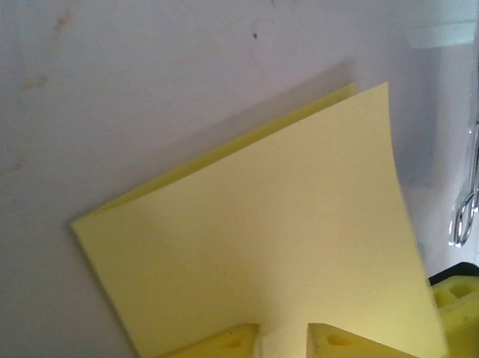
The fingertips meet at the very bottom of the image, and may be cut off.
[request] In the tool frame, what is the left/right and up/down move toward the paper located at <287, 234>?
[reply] 0.001 meters right; 0.023 meters up
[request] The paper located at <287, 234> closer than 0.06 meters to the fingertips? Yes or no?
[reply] yes
